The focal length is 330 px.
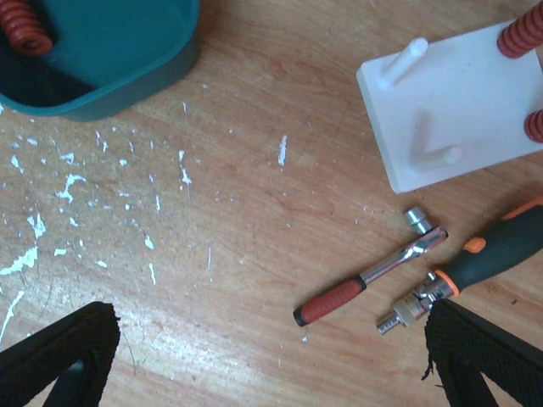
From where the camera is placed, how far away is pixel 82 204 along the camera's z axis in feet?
0.943

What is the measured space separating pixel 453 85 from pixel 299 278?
22.1 centimetres

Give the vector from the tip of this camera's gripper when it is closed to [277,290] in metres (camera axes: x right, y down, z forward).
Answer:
(0.007, 0.046, 0.198)

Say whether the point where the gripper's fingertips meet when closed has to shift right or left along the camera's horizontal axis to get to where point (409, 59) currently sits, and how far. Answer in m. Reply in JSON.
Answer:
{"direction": "right", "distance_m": 0.103}

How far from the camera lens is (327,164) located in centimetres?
29.9

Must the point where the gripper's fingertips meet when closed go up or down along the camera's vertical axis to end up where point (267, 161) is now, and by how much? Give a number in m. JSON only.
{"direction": "up", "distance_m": 0.069}

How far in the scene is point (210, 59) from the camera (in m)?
0.297

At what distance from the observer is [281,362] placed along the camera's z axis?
0.291 meters

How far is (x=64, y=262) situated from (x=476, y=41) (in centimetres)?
41.6

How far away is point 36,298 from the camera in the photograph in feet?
0.928

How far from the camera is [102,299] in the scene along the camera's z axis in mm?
286

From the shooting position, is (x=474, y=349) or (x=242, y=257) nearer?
(x=474, y=349)

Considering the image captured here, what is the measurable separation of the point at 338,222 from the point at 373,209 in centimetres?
3.5

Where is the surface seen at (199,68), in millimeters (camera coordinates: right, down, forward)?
(-62, -120, 296)

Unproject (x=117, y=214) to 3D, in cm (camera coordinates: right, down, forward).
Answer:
(-13.3, 1.1, 28.9)

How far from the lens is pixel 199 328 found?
0.948ft

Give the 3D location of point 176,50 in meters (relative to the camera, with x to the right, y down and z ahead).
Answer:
(-0.065, -0.106, 0.230)

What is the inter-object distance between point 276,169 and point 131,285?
16.4 centimetres

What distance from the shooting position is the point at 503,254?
27.1 cm

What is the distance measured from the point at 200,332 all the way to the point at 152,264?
0.074m

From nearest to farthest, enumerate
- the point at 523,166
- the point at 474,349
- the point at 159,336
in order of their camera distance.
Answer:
1. the point at 474,349
2. the point at 159,336
3. the point at 523,166

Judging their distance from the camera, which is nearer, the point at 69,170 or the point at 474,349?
the point at 474,349

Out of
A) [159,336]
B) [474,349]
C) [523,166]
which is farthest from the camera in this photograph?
[523,166]

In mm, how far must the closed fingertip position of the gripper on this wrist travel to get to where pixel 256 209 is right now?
201

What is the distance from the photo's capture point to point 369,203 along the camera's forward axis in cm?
30.0

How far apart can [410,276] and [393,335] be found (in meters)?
0.055
